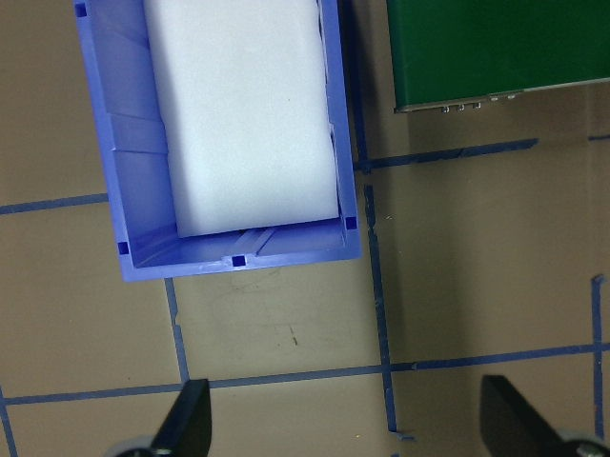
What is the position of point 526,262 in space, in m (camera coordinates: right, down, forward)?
(0.241, 0.037, 0.488)

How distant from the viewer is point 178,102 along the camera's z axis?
44.9 centimetres

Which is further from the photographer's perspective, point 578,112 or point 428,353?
point 428,353

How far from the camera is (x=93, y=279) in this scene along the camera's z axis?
20.58 inches

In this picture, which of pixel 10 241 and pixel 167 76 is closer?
pixel 167 76

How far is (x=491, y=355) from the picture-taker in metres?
0.508

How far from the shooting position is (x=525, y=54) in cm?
39.0

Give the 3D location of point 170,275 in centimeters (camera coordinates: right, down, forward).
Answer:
(-11.5, 3.9, 36.6)

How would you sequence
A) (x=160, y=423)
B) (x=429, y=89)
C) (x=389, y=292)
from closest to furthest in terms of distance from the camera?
(x=429, y=89) < (x=389, y=292) < (x=160, y=423)

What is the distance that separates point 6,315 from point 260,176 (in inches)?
14.48

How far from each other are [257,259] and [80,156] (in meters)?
0.279

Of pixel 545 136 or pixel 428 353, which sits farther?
pixel 428 353

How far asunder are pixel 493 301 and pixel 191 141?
14.72 inches

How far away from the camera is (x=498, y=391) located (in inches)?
5.03

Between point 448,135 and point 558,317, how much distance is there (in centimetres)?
24.0

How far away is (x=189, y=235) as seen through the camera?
1.533 feet

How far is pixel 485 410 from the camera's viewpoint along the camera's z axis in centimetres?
13.7

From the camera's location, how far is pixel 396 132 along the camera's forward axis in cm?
47.3

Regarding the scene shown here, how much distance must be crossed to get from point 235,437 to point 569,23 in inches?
22.26

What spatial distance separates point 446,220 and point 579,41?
0.668 ft

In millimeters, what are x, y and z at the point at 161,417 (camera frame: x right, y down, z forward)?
(-183, 235, 548)

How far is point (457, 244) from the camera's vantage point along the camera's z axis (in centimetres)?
48.9

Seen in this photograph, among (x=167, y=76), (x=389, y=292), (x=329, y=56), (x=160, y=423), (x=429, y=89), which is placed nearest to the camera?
(x=329, y=56)
